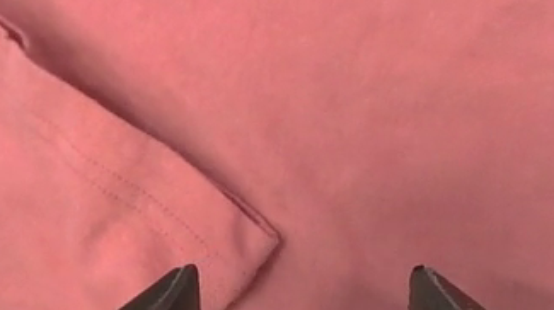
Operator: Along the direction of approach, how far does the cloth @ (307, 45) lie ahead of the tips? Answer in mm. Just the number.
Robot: 78
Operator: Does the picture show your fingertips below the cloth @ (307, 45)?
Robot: yes
